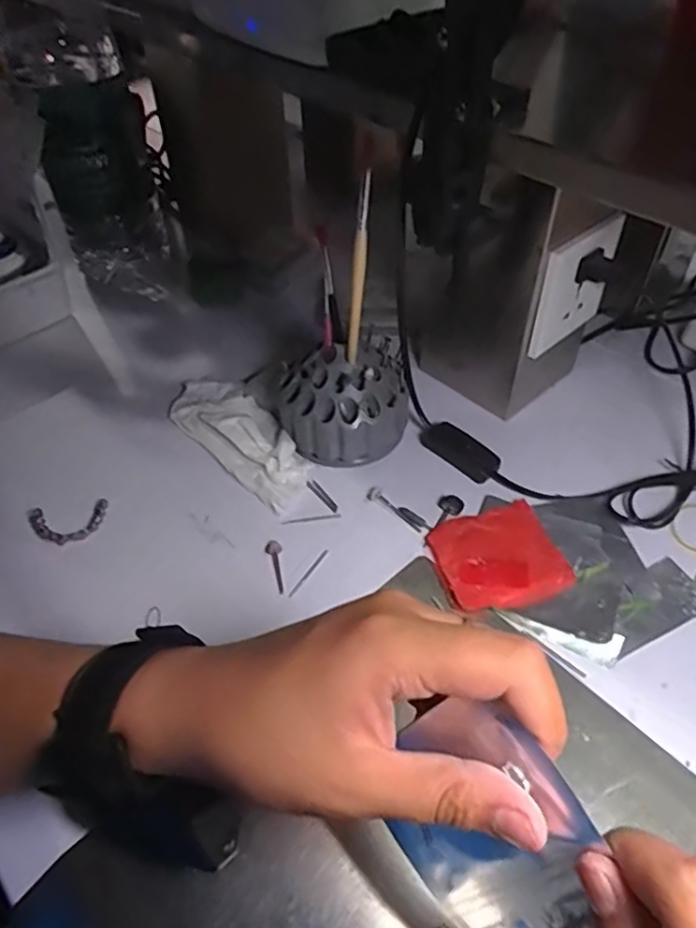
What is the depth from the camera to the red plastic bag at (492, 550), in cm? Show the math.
Edges: (443, 585), (551, 540)
Actual size parallel to the image plane ≈ 8.0 cm
Apparent size = √((551 - 443)² + (585 - 540)²) = 117 px
Focal length ≈ 630 px
Distance from the camera = focal length · actual size / apparent size = 630 · 8.0 / 117 = 43.1 cm
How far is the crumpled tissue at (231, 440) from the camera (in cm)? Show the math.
Edges: (186, 384), (302, 491)
Actual size parallel to the image plane ≈ 13.0 cm
Apparent size = √((302 - 186)² + (491 - 384)²) = 158 px
Distance from the camera = focal length · actual size / apparent size = 630 · 13.0 / 158 = 51.8 cm
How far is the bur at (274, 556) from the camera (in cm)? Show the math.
Edges: (267, 542), (284, 593)
Actual size parallel to the image plane ≈ 3.7 cm
Apparent size = √((284 - 267)² + (593 - 542)²) = 54 px
Distance from the camera = focal length · actual size / apparent size = 630 · 3.7 / 54 = 43.2 cm
